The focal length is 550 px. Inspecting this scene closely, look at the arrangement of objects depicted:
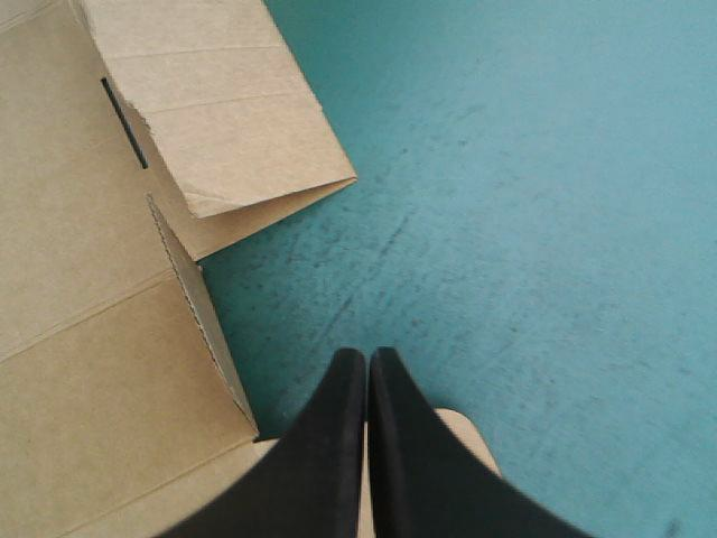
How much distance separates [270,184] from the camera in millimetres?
272

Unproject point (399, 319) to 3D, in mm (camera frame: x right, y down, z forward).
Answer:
(23, 42, 299)

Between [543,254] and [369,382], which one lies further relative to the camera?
[543,254]

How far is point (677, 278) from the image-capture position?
297 mm

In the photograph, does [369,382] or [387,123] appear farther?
[387,123]

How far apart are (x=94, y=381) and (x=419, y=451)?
0.882 feet

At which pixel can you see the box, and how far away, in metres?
(91,371), 0.299 metres

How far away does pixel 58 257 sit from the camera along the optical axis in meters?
0.310

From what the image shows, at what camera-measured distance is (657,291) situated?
29.6 centimetres

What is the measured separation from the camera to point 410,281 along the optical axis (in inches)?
11.87

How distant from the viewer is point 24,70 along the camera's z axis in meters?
0.327

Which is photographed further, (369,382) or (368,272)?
(368,272)

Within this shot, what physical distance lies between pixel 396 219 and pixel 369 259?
0.089 feet

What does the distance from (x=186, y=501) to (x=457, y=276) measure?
184 millimetres

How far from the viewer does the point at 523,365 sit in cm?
29.3

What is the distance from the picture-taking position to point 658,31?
316 millimetres

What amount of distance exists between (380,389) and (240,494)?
3.6cm

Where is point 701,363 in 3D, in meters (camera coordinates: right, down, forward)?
(0.178, 0.063, 0.290)
